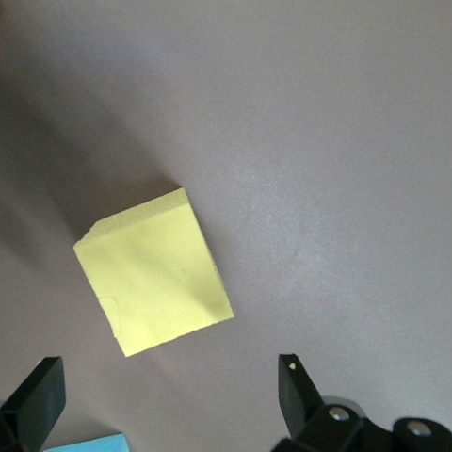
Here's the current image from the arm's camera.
Question: how far is the yellow block in front of gripper along the direction its pointing
(Unit: m) A rough figure will do. Leave out the unit.
Answer: 0.02

Question: Horizontal and vertical move so the jaws point at the yellow block (m)? A rough figure will do. Leave out the unit. Positive means right and up.
Answer: -0.01, 0.04

